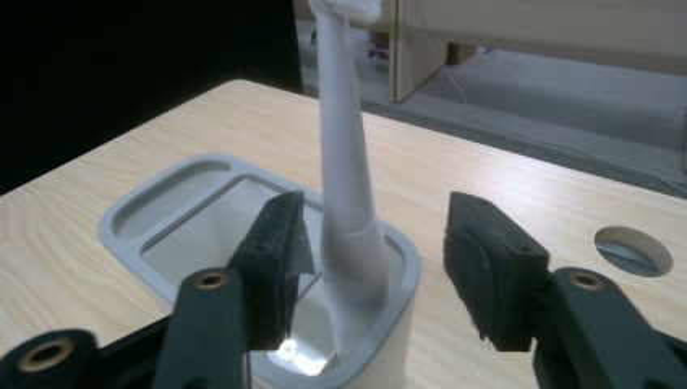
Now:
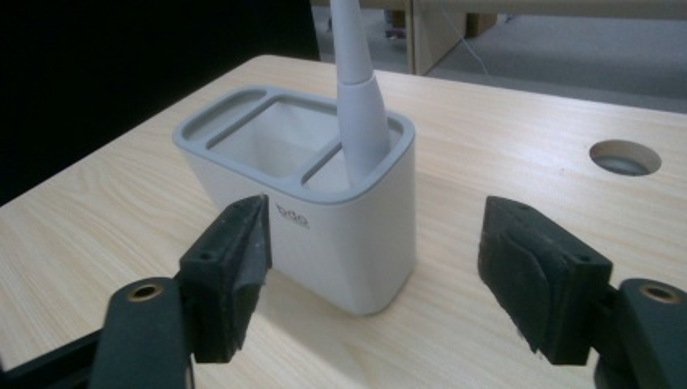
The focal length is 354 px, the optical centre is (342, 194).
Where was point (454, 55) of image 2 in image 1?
[435, 81]
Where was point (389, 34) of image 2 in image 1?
[372, 54]
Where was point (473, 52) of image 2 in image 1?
[454, 80]
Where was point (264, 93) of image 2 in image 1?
[229, 167]
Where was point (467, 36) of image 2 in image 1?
[448, 63]
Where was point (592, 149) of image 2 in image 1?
[596, 236]
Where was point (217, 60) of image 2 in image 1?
[191, 72]
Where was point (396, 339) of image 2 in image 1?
out of view
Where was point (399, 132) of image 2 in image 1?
[399, 256]
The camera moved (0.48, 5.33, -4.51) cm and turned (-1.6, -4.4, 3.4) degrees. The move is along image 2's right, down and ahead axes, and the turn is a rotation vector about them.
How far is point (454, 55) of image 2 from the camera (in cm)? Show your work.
Same point in image 1: (435, 81)
Lens distortion: small
Corrected for the turn = (435, 81) rotated by (1.6, 4.4, -3.4) degrees = (458, 61)
Disparity in y = 61 - 55 = 6 px, too small to triangulate
Depth by eye ≈ 197.2 cm
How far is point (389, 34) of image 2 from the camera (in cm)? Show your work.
Same point in image 1: (372, 54)
Lens distortion: small
Corrected for the turn = (372, 54) rotated by (1.6, 4.4, -3.4) degrees = (391, 39)
Disparity in y = 39 - 34 = 5 px, too small to triangulate
Depth by eye ≈ 231.5 cm
